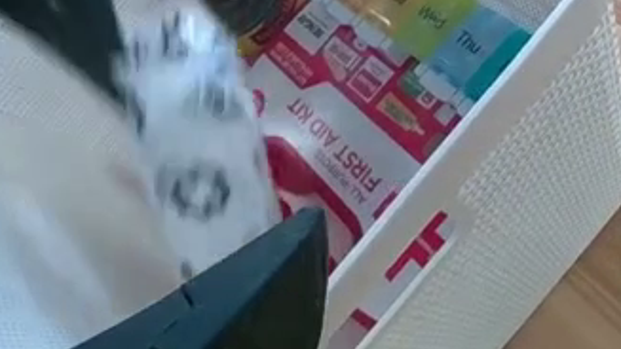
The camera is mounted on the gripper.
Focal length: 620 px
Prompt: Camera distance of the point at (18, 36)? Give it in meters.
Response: 0.468 m

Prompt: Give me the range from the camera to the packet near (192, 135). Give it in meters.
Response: 0.268 m

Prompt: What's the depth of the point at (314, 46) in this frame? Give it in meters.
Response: 0.422 m

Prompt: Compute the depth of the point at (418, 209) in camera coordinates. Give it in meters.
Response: 0.194 m

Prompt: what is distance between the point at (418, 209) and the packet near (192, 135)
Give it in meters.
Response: 0.113 m

